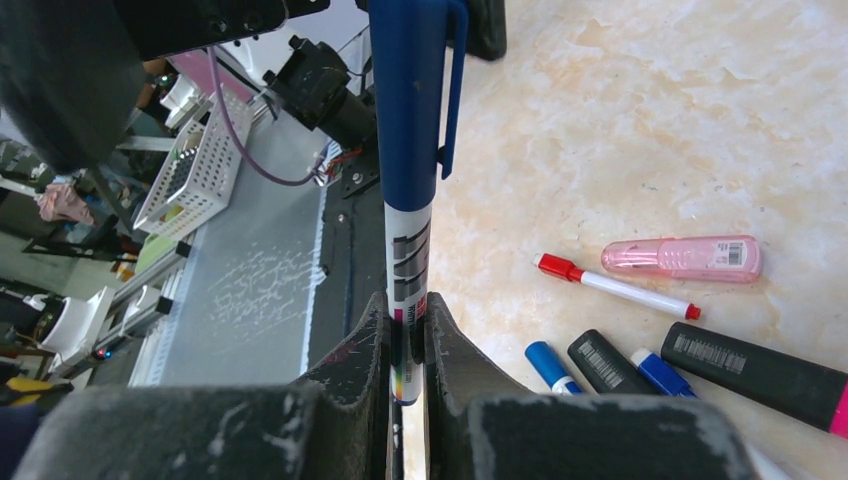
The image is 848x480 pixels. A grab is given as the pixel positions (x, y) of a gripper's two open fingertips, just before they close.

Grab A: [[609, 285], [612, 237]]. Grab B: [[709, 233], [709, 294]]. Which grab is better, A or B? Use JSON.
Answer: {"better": "B", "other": "blocked"}

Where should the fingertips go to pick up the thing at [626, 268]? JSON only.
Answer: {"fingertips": [[684, 292], [687, 234]]}

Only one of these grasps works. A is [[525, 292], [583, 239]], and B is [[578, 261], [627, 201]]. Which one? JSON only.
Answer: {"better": "A", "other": "misses"}

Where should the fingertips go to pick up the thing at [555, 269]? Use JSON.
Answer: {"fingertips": [[553, 299], [578, 245]]}

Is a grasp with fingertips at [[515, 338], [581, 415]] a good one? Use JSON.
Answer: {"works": true}

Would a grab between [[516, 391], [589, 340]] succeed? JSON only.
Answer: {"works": false, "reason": "blocked"}

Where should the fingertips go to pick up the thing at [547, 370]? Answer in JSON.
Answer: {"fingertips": [[534, 328], [572, 409]]}

